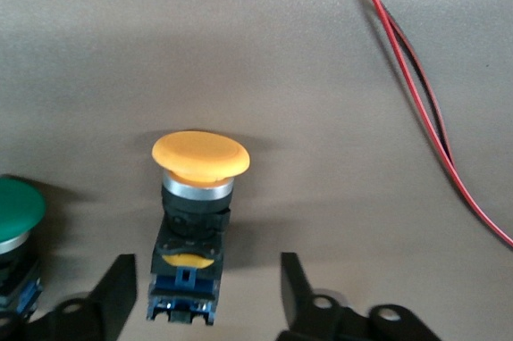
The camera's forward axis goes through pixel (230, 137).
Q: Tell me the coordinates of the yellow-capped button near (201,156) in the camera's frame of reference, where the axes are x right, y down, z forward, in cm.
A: (-1.1, 0.7, 13.2)
